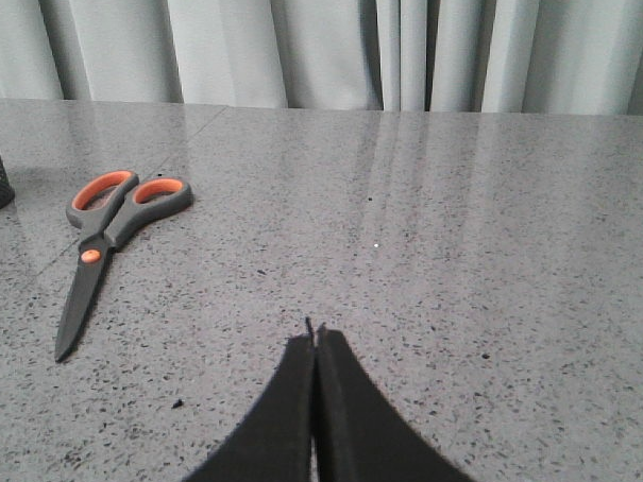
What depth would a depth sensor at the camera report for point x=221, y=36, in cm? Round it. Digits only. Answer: 60
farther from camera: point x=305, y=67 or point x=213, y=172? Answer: point x=305, y=67
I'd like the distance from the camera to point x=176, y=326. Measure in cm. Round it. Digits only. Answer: 25
